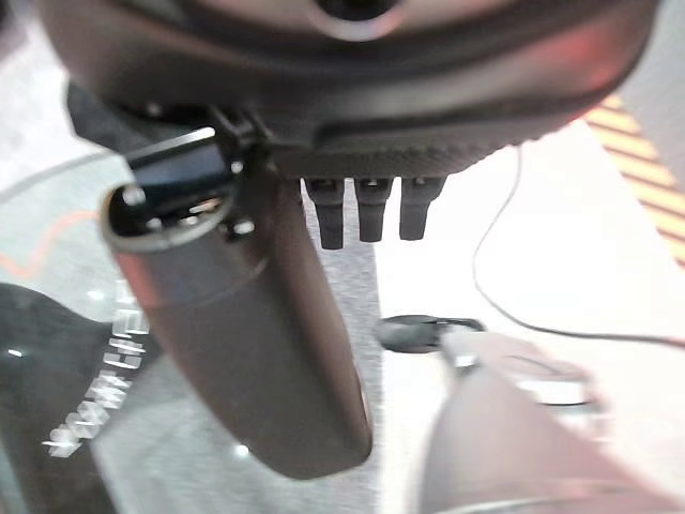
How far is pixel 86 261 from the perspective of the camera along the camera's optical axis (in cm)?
28.5

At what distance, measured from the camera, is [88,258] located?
0.28 m

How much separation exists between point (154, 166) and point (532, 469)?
154 millimetres

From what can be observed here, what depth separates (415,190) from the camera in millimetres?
116

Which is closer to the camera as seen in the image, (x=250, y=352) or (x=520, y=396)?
(x=250, y=352)

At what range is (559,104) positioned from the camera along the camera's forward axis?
0.158 ft

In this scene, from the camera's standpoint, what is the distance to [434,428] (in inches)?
7.33

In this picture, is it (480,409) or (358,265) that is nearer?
(480,409)

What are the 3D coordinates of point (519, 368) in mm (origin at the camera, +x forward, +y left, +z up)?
(289, -158, -93)

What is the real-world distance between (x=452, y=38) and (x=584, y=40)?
17mm

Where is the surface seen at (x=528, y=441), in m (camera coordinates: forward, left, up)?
(0.141, -0.081, -0.078)

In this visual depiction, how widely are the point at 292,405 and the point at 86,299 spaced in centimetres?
28.7

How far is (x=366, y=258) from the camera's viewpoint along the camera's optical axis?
0.61 meters

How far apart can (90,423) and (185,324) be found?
272 mm

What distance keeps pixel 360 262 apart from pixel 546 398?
1.202 feet

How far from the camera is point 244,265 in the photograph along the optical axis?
58 millimetres

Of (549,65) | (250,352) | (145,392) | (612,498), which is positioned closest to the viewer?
(549,65)

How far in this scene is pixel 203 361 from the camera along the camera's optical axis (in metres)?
0.07

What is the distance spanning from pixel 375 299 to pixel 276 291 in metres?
0.54

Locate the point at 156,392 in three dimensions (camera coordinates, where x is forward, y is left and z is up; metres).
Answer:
(0.251, 0.147, -0.100)

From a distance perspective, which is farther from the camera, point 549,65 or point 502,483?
point 502,483

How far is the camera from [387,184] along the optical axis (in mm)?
121

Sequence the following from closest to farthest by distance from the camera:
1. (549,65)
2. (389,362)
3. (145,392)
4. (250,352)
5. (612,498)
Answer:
(549,65)
(250,352)
(612,498)
(145,392)
(389,362)
